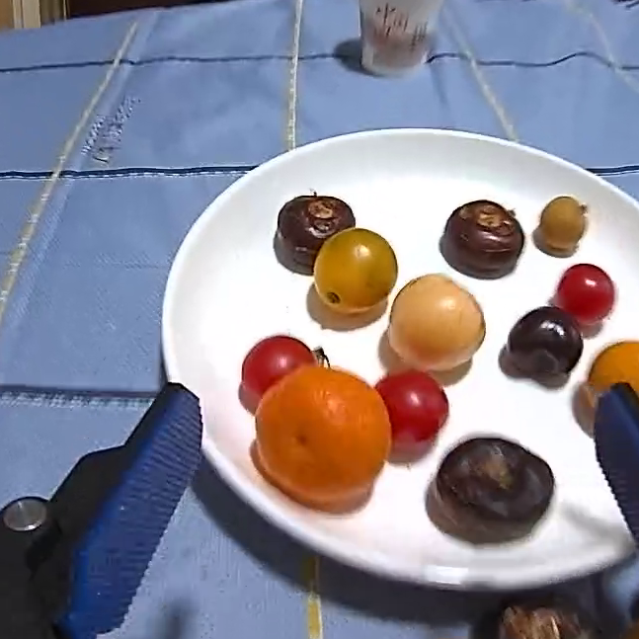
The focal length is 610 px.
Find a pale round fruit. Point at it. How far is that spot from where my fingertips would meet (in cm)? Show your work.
Where the fingertips would meet: pixel (395, 395), depth ≈ 13.1 cm
Pale round fruit: pixel (436, 322), depth ≈ 23.7 cm
Ahead = object depth - fingertip depth = 23.7 - 13.1 = 10.6 cm
Right of the fingertips ≈ 1.6 cm
Down from the fingertips ≈ -0.1 cm
Total distance = sqrt(ahead^2 + right^2 + down^2) = sqrt(10.6^2 + 1.6^2 + (-0.1)^2) = 10.7 cm
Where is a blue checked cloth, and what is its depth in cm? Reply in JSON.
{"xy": [11, 218], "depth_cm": 31.3}
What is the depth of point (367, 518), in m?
0.199
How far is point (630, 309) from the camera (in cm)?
29.7
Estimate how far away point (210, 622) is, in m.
0.175
